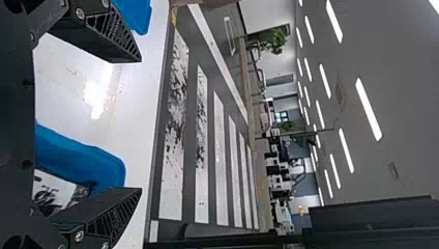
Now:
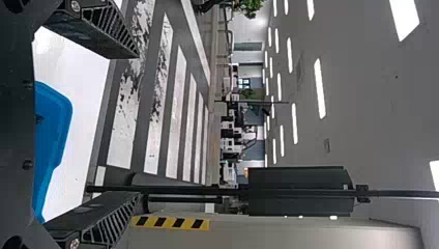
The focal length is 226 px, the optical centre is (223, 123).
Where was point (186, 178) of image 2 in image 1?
[238, 224]
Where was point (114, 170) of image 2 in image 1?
[166, 223]
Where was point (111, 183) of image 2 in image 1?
[165, 237]
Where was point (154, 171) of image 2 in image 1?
[206, 220]
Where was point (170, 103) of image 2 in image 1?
[212, 147]
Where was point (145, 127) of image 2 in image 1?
[192, 174]
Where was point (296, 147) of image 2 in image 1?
[354, 177]
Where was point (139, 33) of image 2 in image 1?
[177, 86]
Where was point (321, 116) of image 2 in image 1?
[377, 138]
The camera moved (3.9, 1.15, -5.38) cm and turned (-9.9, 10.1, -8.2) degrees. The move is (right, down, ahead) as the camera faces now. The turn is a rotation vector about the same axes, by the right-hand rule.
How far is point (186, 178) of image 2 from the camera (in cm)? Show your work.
Match in image 1: (238, 224)
Lens distortion: small
Without the rotation = (238, 224) rotated by (9.9, -10.1, 8.2) degrees = (187, 179)
Disparity in x = 187 − 186 = 1 px, too small to triangulate
Estimated depth ≈ 447.4 cm
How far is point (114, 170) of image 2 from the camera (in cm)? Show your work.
Match in image 1: (166, 223)
Lens distortion: small
Without the rotation = (166, 223) rotated by (9.9, -10.1, 8.2) degrees = (115, 172)
Disparity in y = 172 − 170 = 2 px, too small to triangulate
Estimated depth ≈ 198.9 cm
